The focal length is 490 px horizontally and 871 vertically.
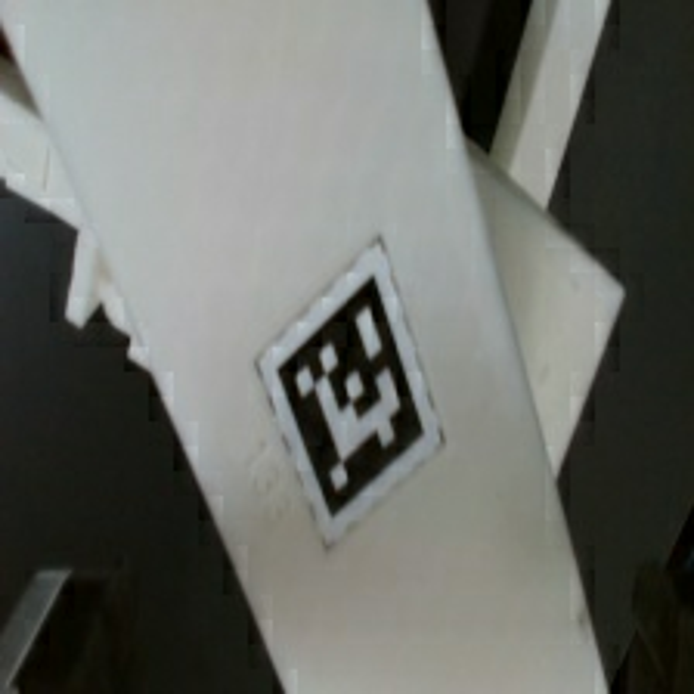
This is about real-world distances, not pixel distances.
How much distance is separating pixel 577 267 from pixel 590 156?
0.154m

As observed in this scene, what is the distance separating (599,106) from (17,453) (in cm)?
31.9

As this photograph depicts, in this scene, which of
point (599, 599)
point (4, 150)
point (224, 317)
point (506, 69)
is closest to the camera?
point (224, 317)

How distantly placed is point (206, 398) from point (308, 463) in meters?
0.019

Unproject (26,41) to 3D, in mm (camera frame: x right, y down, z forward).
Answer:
(-48, -25, 72)

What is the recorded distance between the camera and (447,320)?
0.082m

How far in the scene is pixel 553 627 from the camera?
9.5 centimetres

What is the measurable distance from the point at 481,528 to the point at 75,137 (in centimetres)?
7.7

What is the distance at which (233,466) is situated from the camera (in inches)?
3.37

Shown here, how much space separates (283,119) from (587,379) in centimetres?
8.5

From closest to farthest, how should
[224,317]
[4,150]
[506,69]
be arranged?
[224,317]
[4,150]
[506,69]

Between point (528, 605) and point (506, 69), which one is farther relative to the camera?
point (506, 69)

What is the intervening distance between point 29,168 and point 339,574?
0.184 metres

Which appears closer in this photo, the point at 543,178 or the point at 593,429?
the point at 543,178

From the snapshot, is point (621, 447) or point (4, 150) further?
point (621, 447)

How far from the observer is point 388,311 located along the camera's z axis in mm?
81

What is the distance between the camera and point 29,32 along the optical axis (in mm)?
71

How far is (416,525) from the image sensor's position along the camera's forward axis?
8.9cm

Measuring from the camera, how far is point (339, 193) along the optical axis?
7.8cm

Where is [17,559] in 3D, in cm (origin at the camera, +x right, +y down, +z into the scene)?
(-19.0, 7.0, 27.8)

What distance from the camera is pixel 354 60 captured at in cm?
7.4

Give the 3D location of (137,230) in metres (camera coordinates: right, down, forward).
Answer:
(-0.034, -0.010, 0.078)

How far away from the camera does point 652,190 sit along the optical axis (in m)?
0.252
